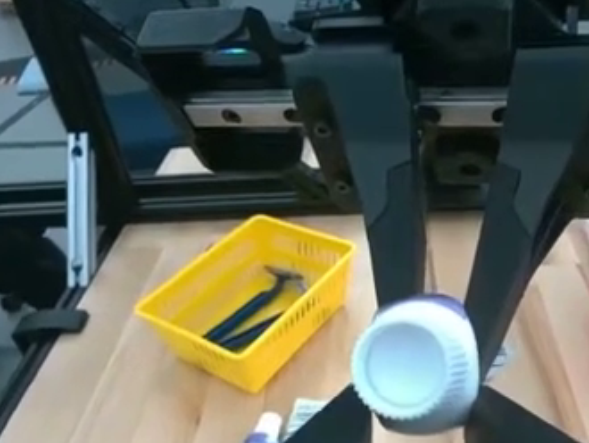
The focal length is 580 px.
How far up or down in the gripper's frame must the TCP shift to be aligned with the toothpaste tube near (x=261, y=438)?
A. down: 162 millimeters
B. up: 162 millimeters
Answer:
A. down: 162 millimeters
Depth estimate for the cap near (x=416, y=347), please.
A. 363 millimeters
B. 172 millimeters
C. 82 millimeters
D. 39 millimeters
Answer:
C. 82 millimeters
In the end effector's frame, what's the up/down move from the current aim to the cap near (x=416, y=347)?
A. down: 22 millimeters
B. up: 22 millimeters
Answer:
B. up: 22 millimeters
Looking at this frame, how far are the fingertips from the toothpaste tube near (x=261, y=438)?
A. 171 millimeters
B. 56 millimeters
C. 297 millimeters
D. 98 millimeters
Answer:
C. 297 millimeters
